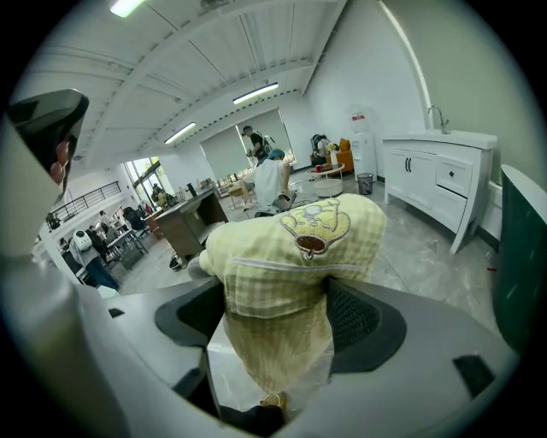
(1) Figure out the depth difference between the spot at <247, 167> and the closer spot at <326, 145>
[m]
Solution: 2.48 m
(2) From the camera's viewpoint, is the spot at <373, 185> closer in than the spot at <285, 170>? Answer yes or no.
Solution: no
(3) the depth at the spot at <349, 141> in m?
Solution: 2.25 m
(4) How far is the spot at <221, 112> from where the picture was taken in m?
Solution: 3.34 m
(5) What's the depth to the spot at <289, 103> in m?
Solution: 3.58 m
